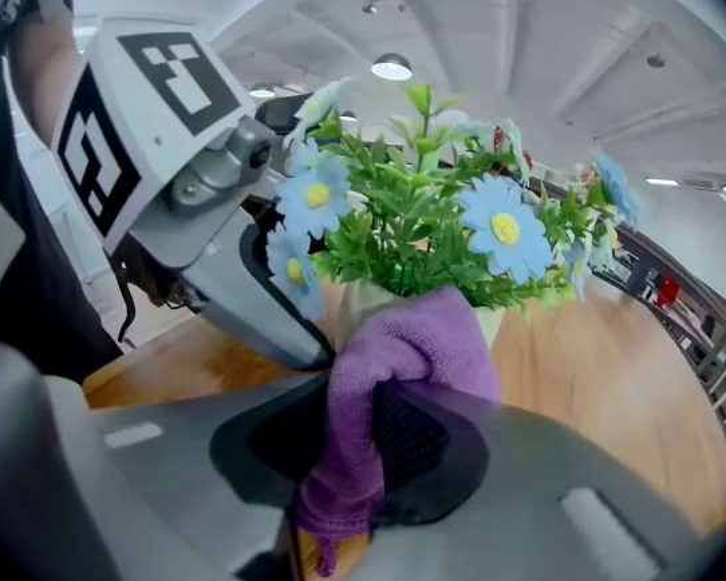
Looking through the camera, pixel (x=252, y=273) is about 96 mm away.
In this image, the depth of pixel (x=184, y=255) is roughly 66 mm.
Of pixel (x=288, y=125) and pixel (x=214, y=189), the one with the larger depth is pixel (x=288, y=125).
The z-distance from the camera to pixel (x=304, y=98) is 574 mm.
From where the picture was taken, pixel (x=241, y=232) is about 96 mm away.
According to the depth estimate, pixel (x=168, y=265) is 60 mm from the camera.
